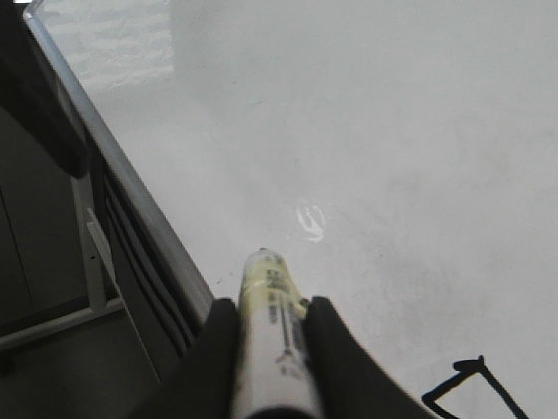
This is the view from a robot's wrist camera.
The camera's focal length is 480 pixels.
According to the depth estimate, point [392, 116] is 33.5 cm from the camera.
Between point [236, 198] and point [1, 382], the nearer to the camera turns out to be point [236, 198].
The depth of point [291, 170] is 36.8 cm.
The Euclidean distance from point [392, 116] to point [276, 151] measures 9.5 cm.
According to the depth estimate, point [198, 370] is 8.2 cm from the camera.
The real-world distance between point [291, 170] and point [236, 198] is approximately 5.2 cm.
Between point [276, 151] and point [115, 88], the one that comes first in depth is point [276, 151].
